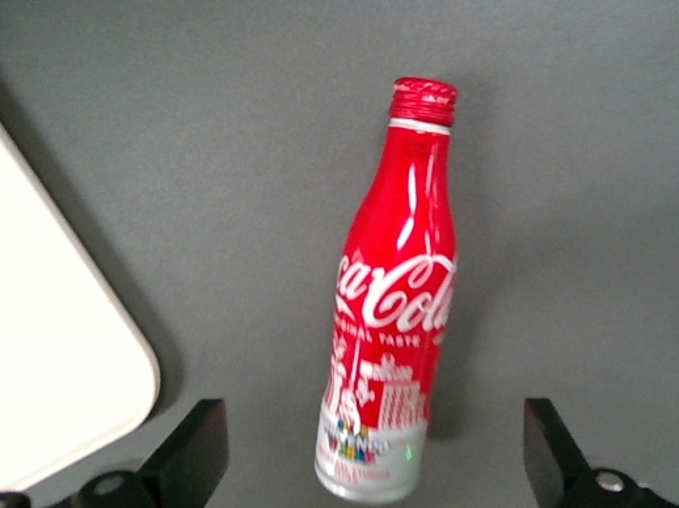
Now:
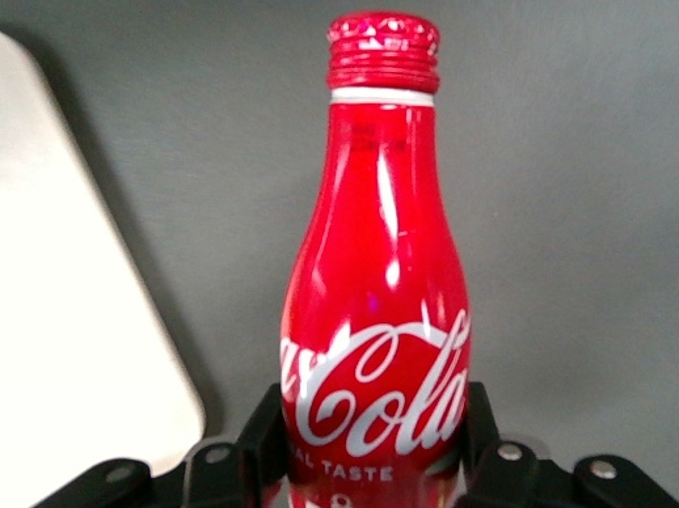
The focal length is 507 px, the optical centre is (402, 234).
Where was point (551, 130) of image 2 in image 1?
out of view
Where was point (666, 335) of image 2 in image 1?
[663, 196]
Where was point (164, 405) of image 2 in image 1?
[116, 360]
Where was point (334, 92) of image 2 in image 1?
moved
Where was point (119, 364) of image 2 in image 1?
[62, 321]
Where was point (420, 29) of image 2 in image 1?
moved
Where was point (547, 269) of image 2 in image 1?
[507, 138]
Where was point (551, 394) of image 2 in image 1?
[539, 287]
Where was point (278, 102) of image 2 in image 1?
[178, 0]
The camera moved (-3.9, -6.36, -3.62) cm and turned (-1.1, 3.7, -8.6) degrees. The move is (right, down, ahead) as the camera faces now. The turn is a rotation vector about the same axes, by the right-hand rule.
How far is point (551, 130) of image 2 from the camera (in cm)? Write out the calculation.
Same point in image 1: out of view, so can't triangulate
Depth by eye ~ 27.0 cm
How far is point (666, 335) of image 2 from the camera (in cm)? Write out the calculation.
Same point in image 1: (663, 196)
Lens distortion: small
With the camera's turn undone = (663, 196) rotated by (1.1, -3.7, 8.6) degrees = (627, 223)
Shift in y = 223 - 335 = -112 px
Pixels from centre = 223 - 234 = -11 px
Depth = (focal length * move down - pixels from centre * move ahead) / shift = (507 * (-6.36) - (-11) * (-3.62)) / (-112) = (-3224.52 - 39.82) / (-112) = -3264.34 / (-112) = 29.1 cm
